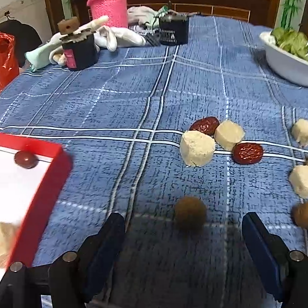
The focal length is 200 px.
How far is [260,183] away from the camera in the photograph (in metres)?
0.151

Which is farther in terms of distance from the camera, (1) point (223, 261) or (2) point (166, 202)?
(2) point (166, 202)

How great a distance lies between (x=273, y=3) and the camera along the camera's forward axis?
70.1 centimetres

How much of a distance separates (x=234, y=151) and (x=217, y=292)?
0.378 ft

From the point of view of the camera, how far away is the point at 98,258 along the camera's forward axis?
0.075 m

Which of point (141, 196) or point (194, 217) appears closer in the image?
point (194, 217)

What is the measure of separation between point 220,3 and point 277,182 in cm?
107.7

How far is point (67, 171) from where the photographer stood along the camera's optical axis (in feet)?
0.559

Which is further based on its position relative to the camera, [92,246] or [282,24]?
[282,24]

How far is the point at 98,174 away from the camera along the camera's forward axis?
0.171m

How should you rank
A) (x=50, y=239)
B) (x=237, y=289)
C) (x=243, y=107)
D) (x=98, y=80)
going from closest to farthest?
(x=237, y=289)
(x=50, y=239)
(x=243, y=107)
(x=98, y=80)

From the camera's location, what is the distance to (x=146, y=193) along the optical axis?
6.08 inches

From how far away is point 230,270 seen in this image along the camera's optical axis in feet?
0.366

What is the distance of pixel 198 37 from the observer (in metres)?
0.362

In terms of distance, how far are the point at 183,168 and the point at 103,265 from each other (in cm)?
10.8

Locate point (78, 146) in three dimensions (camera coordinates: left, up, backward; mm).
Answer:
(76, 8, -194)

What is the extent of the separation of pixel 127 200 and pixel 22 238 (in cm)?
8.7

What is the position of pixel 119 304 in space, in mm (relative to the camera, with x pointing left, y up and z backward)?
(26, -95, -103)

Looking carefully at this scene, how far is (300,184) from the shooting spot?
13.6 centimetres

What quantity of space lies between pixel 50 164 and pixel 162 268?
113 millimetres

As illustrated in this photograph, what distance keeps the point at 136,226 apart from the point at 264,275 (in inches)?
3.67

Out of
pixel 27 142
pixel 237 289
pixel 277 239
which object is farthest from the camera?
pixel 27 142

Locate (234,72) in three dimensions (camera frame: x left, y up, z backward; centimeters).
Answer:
(-11.6, 12.4, -26.8)
